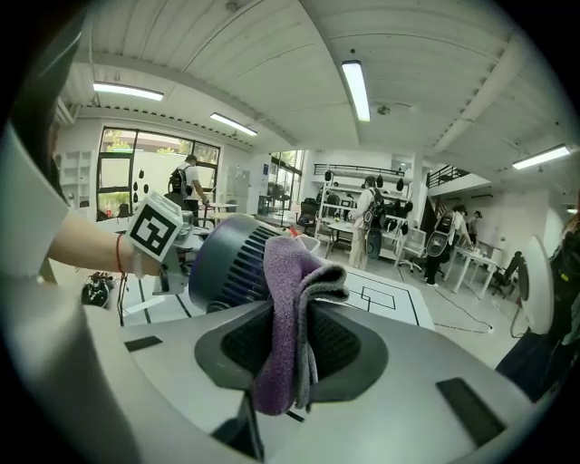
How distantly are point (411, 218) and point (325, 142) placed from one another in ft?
9.44

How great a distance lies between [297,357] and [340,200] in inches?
129.73

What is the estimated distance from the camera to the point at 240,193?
440.3 cm

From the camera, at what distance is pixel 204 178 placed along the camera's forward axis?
146.86 inches

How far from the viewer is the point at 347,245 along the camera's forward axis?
268.7cm

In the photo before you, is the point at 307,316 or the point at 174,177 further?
the point at 174,177

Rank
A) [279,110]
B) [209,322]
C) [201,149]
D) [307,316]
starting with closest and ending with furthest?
[209,322]
[307,316]
[279,110]
[201,149]

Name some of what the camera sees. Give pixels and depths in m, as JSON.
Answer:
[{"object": "cloth", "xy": [288, 316], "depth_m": 0.087}]

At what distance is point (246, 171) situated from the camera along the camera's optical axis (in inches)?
171.90

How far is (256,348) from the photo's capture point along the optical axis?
0.08 metres

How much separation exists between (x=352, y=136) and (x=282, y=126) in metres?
1.75

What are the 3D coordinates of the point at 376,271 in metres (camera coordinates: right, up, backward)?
(1.509, -0.698, -2.211)

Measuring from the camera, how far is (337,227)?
92.45 inches

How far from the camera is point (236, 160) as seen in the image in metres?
4.13

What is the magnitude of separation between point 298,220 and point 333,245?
1.41 meters

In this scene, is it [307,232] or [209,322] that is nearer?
[209,322]

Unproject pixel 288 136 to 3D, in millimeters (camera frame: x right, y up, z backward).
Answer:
(-136, 2732, -3383)

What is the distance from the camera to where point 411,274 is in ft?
6.95
